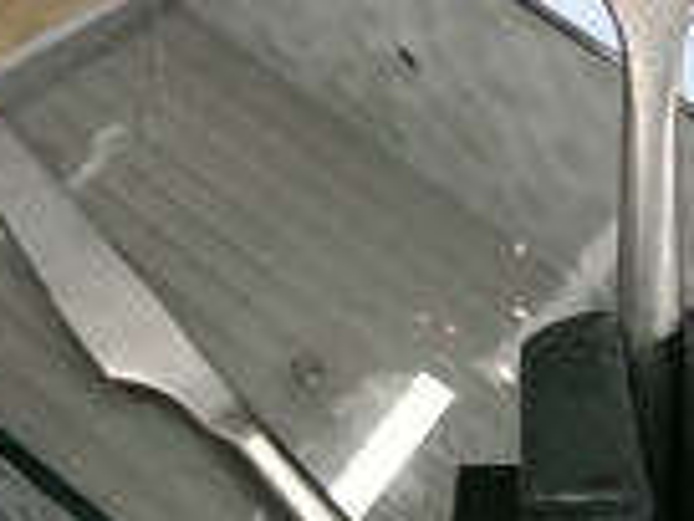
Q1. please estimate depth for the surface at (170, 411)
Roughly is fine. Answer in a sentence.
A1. The surface at (170, 411) lies at roughly 11 inches from the camera.

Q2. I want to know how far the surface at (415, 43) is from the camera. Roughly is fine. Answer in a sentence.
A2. From the lens, the surface at (415, 43) is about 12 inches away.

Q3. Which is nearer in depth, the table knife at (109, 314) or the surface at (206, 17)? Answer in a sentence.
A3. Of the two, the table knife at (109, 314) and the surface at (206, 17), the one nearest the camera is the table knife at (109, 314).

